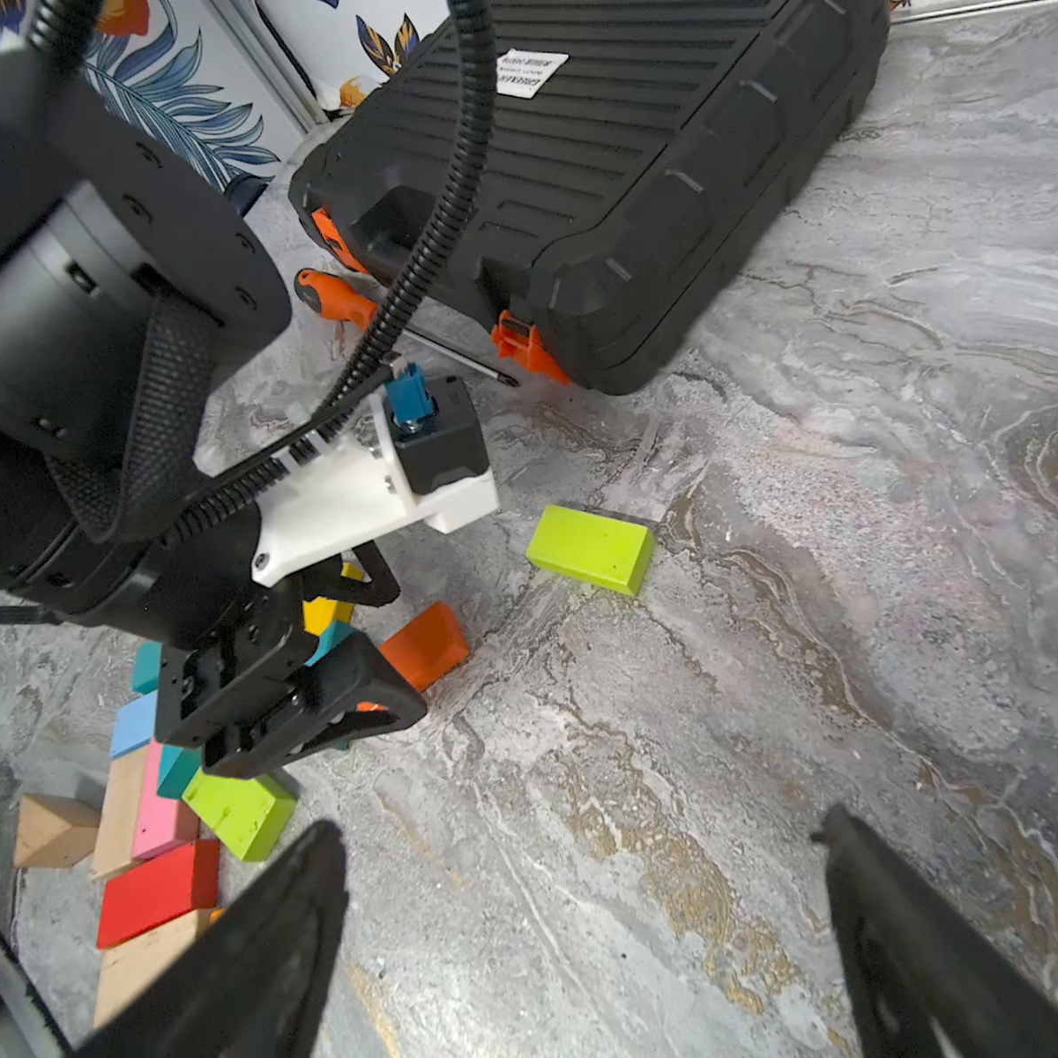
[request] Next, the distance between the orange block at (424, 651) and the green block at (594, 548). Measure in mm. Format: JSON
[reply] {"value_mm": 100}
[request] To grasp the green block at (594, 548), what opening width is needed? Measure in mm. Format: JSON
[reply] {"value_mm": 32}
